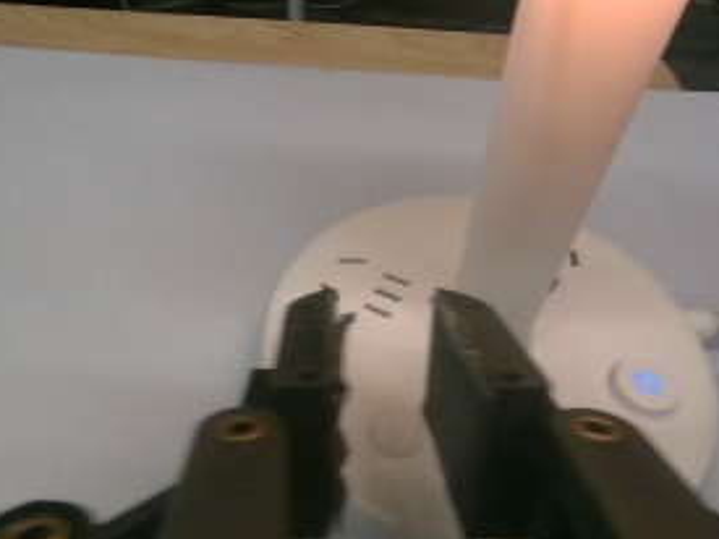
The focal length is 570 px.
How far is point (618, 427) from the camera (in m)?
0.070
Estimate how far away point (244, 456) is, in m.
0.065
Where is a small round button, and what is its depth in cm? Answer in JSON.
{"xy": [641, 383], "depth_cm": 13.9}
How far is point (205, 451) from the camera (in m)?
0.066
